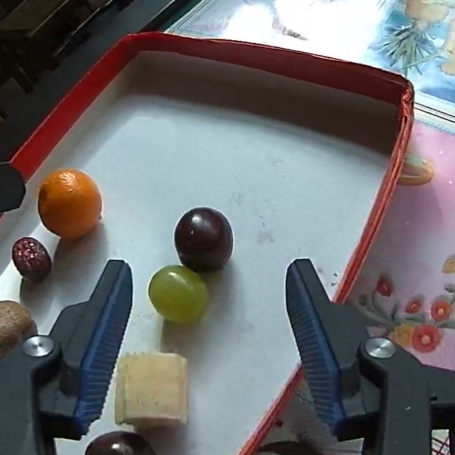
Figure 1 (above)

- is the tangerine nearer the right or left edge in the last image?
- left
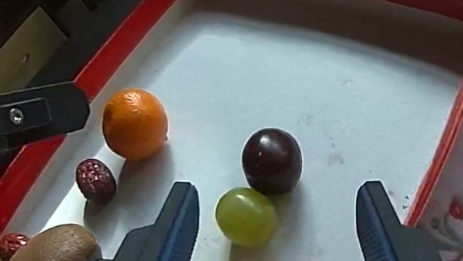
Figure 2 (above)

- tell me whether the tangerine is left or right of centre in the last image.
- left
